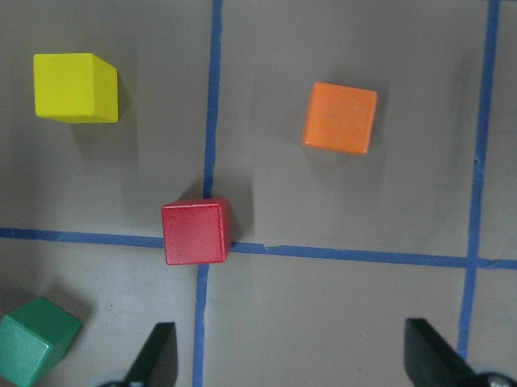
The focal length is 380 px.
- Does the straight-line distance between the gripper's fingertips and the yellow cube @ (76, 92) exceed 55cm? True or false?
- False.
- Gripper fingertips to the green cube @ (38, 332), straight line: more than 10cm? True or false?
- True.
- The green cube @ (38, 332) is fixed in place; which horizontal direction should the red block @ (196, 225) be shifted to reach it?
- Left.
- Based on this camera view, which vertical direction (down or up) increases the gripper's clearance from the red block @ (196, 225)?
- Down.
